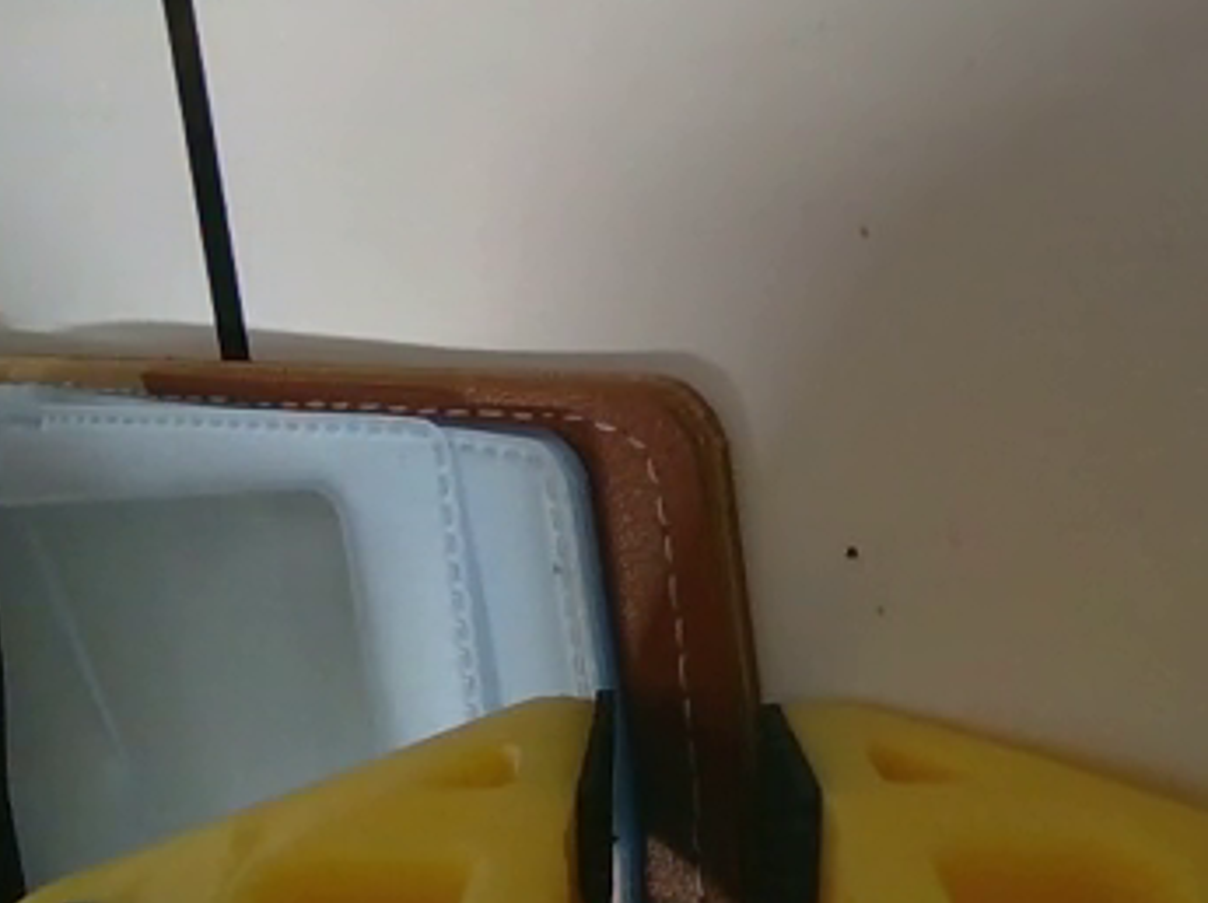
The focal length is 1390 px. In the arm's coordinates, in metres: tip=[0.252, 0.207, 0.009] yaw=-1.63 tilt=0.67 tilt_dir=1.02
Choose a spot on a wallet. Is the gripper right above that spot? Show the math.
Wallet: at (684, 523)
Where the gripper would land: (705, 766)
Error right in the image ≈ 0.000 m
Error up in the image ≈ 0.018 m
Image right, in the arm's axes = (cos(yaw), sin(yaw)) = (cos(-1.63), sin(-1.63)) = (-0.059, -0.998)
Image up, in the arm's axes = (-sin(yaw), cos(yaw)) = (0.998, -0.059)
Move = error right * image right + error up * image up = 0.000 * (-0.059, -0.998) + 0.018 * (0.998, -0.059) = (0.018, -0.001) m
New position = tip + move = (0.252, 0.207) + (0.018, -0.001) = (0.270, 0.206) m
Distance to move = sqrt(0.018^2 + (-0.001)^2) = 0.018 m
Lined up (within 0.02 m)? 0.018 < 0.02, so yes
